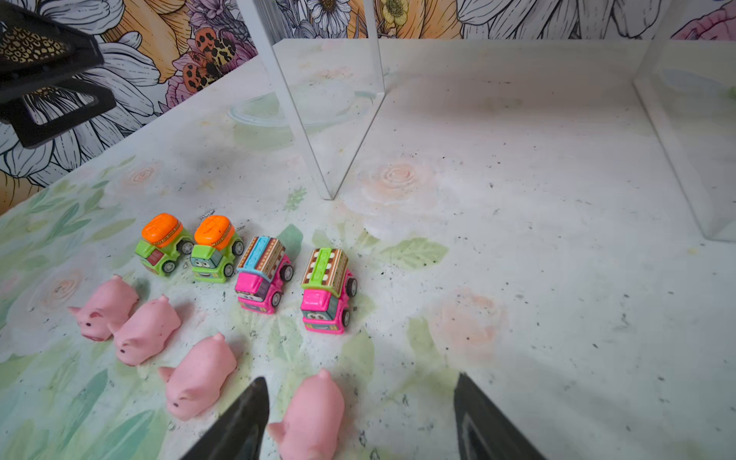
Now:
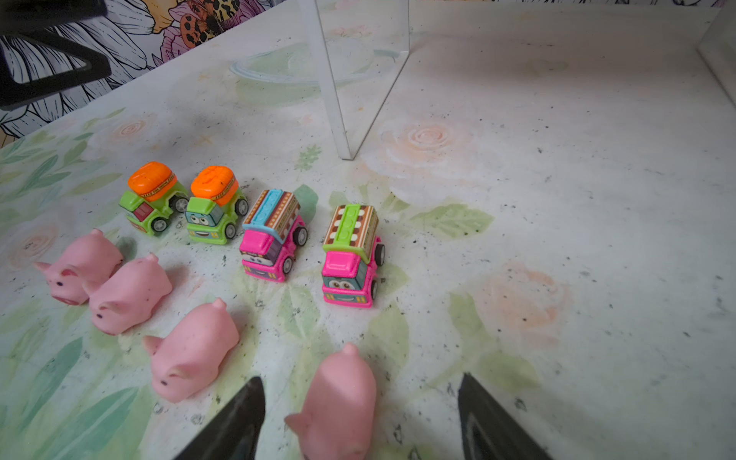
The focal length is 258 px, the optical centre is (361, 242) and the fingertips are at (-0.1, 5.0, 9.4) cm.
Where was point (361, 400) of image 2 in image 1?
[328, 414]
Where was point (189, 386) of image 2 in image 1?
[196, 407]
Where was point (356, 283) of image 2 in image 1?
[328, 315]
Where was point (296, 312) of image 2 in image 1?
[283, 340]
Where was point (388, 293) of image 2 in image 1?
[358, 320]
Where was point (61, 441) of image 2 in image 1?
[94, 457]
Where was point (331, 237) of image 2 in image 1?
[308, 277]
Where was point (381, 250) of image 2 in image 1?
[353, 283]
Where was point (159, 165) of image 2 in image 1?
[167, 216]
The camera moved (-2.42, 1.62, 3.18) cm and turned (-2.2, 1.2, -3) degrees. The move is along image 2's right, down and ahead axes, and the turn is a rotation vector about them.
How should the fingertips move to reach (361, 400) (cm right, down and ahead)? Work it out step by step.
Match in image 1: (328, 414)
Lens distortion: small
Without the rotation = (328, 414) rotated by (2.2, -1.2, 3) degrees = (315, 399)
Disparity in x = 315 - 361 = -46 px
Pixels from centre = 315 - 361 = -46 px
Depth = (focal length * move right - pixels from centre * move ahead) / disparity = (258 * (-2.42) - (-46) * 3.18) / (-46) = (-624.36 - (-146.28)) / (-46) = -478.08 / (-46) = 10.4 cm
Right of the camera: about 0.0 cm
Down from the camera: about 5.9 cm
From the fingertips = (right, down, depth) - fingertips = (0.0, 5.9, 10.4) - (-0.1, 5.0, 9.4) = (0.1, 0.9, 1.0) cm
Between the fingers? maybe
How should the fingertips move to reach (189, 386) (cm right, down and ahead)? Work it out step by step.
Match in image 1: (196, 407)
Lens distortion: small
Without the rotation = (196, 407) rotated by (2.2, -1.2, 3) degrees = (184, 387)
Disparity in x = 184 - 189 = -5 px, too small to triangulate
Depth: about 12.7 cm
Right of the camera: about -8.5 cm
Down from the camera: about 6.6 cm
From the fingertips = (right, down, depth) - fingertips = (-8.5, 6.6, 12.7) - (-0.1, 5.0, 9.4) = (-8.4, 1.6, 3.3) cm
Between the fingers? no
